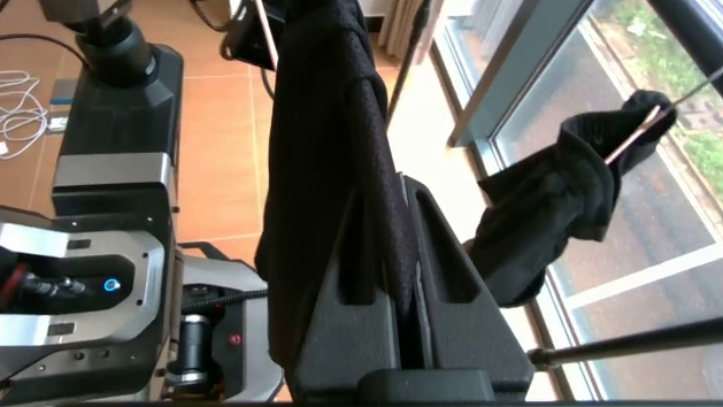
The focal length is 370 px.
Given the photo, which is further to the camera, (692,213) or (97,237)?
(692,213)

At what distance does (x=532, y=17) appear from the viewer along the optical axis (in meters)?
1.020

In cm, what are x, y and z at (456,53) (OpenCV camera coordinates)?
(45.0, -71.0, 174.6)

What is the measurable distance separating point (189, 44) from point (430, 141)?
124.2 cm

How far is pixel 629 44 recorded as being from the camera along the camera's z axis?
924 millimetres

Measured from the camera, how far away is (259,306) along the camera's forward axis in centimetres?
105.3

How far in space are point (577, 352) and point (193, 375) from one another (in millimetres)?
945

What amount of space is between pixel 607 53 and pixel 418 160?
76.7cm

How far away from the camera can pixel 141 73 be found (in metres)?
0.535

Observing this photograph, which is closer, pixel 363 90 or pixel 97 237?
pixel 363 90

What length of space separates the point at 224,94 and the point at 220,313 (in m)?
1.024

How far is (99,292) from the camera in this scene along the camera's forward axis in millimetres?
467

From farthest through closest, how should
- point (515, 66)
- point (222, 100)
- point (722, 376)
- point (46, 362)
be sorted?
1. point (222, 100)
2. point (515, 66)
3. point (722, 376)
4. point (46, 362)

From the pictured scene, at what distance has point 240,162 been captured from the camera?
1.518m

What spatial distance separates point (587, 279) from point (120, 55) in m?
1.396

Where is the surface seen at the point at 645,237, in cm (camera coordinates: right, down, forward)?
(77.8, 9.3, 100.8)

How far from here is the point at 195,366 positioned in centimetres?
100.4

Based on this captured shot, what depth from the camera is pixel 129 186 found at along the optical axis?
0.513 meters

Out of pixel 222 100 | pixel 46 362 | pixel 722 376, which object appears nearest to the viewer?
pixel 46 362

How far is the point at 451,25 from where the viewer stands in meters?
1.821

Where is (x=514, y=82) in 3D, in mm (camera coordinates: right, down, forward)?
(516, -411, 1249)

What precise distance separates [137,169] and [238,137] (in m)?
1.096

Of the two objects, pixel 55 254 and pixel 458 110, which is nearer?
pixel 55 254
